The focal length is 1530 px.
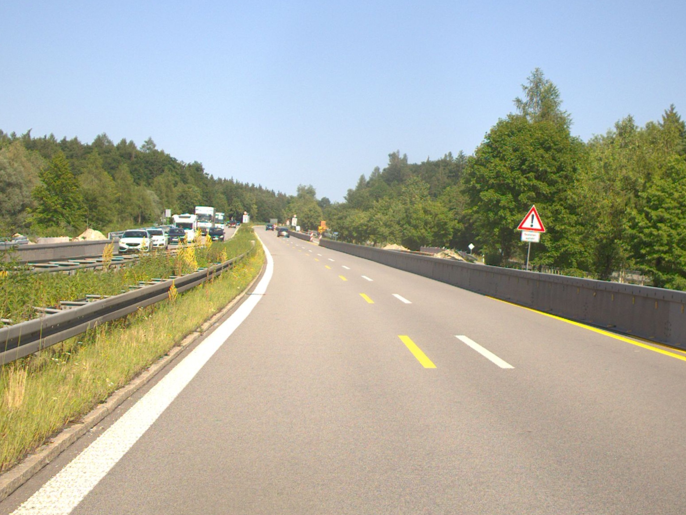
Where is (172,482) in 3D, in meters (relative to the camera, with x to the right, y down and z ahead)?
(-1.07, 1.41, 9.69)

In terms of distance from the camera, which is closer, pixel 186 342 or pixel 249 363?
pixel 249 363

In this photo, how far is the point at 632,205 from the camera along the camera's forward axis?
52722mm

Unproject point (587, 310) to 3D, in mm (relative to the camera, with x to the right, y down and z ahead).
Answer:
(4657, 993, 29215)

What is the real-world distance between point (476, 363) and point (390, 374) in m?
1.79

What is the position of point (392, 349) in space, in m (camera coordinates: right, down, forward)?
(0.67, 1.24, 20.74)

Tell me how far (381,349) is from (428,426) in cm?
834

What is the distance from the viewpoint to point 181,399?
14402 millimetres

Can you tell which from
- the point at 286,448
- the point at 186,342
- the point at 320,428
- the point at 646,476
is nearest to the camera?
the point at 646,476

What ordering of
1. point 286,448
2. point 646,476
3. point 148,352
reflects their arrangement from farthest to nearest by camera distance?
point 148,352 → point 286,448 → point 646,476

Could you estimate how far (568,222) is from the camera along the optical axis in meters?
78.0

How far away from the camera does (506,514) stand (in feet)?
28.0

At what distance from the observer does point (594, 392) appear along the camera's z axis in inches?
597

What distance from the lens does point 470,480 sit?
31.9ft

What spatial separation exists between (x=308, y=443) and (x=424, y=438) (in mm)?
975

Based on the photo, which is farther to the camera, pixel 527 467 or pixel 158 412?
pixel 158 412

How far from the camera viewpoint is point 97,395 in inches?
501

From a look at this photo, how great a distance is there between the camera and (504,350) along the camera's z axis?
20297 millimetres

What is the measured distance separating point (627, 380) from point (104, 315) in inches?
230

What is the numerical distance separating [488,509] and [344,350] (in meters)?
11.7

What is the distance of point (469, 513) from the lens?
8621mm

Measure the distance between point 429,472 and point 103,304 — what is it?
8351mm

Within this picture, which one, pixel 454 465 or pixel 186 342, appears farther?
pixel 186 342
